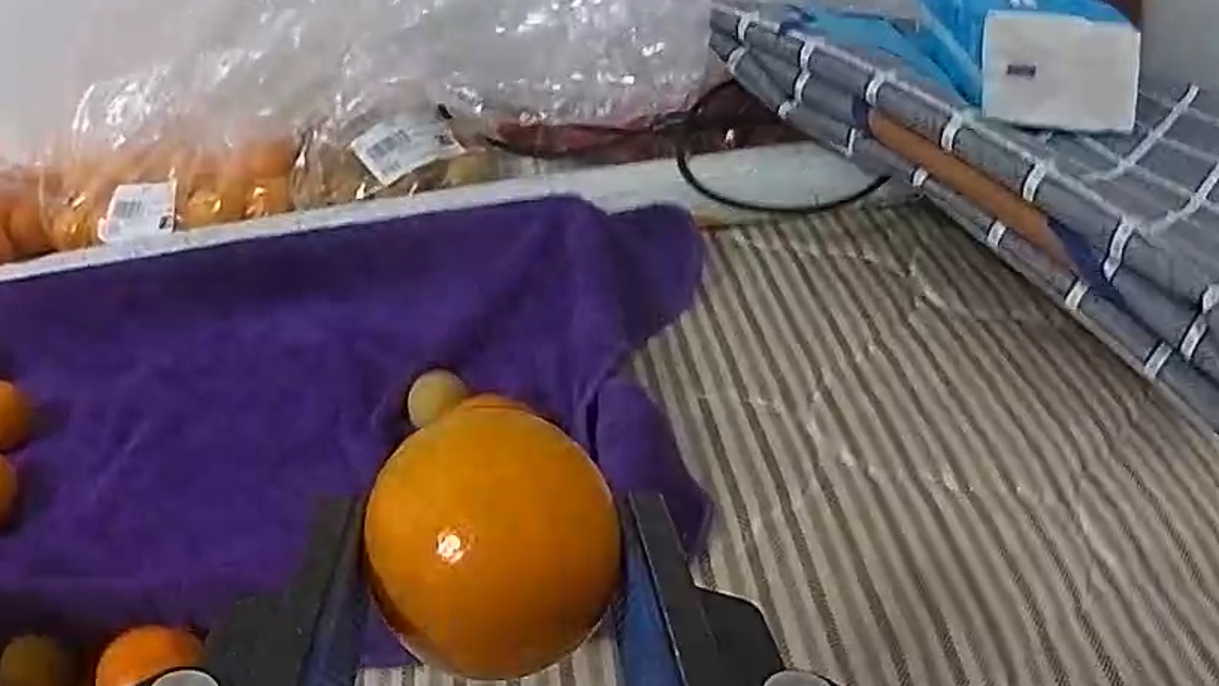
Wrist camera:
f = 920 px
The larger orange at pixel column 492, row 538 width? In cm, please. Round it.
About 3 centimeters.
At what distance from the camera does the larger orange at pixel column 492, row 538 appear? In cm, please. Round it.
10 centimeters from the camera.
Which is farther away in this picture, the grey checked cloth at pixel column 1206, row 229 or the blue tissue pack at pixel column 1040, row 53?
The blue tissue pack is deeper.
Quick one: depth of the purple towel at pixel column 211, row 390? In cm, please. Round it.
Approximately 39 centimeters.
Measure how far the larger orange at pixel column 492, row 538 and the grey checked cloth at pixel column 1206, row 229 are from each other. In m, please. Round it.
It's about 0.38 meters.
